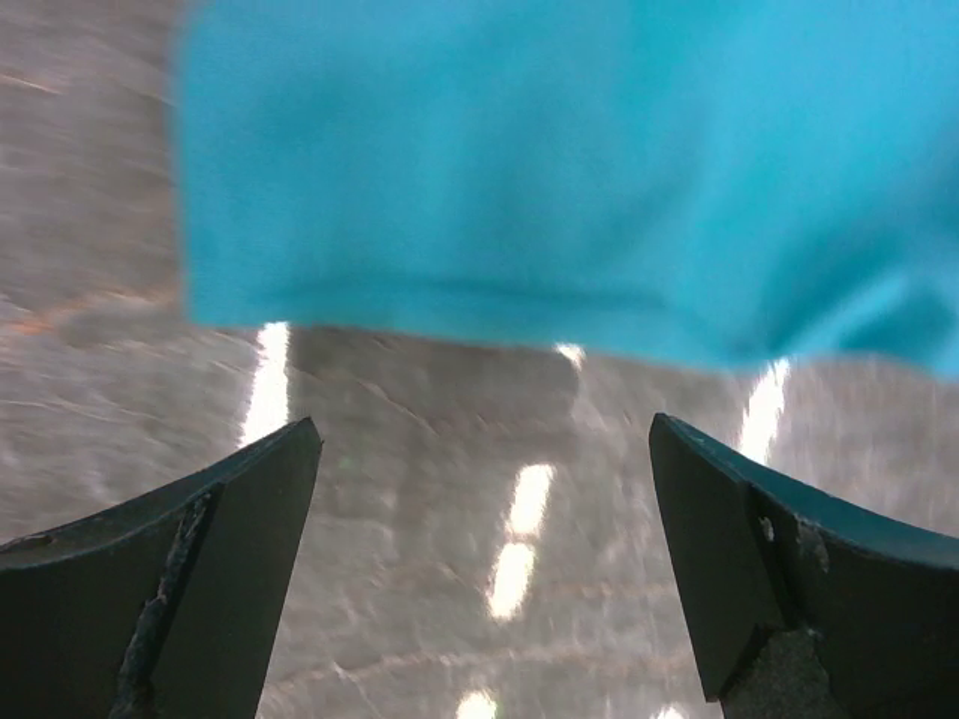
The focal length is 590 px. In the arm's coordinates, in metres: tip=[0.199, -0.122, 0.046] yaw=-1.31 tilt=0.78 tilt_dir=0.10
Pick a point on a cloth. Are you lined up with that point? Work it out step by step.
Cloth: at (697, 183)
Going straight down, the gripper lands at: (464, 407)
Error right in the picture ≈ 0.074 m
Error up in the picture ≈ 0.070 m
Picture right, in the arm's axes = (cos(yaw), sin(yaw)) = (cos(-1.31), sin(-1.31)) = (0.258, -0.966)
Picture up, in the arm's axes = (-sin(yaw), cos(yaw)) = (0.966, 0.258)
Move = error right * picture right + error up * picture up = 0.074 * (0.258, -0.966) + 0.070 * (0.966, 0.258) = (0.087, -0.053) m
Target = tip + move = (0.199, -0.122) + (0.087, -0.053) = (0.286, -0.175) m
Distance to move = sqrt(0.087^2 + (-0.053)^2) = 0.102 m
Lined up (within 0.02 m)? 0.102 >= 0.02, so no
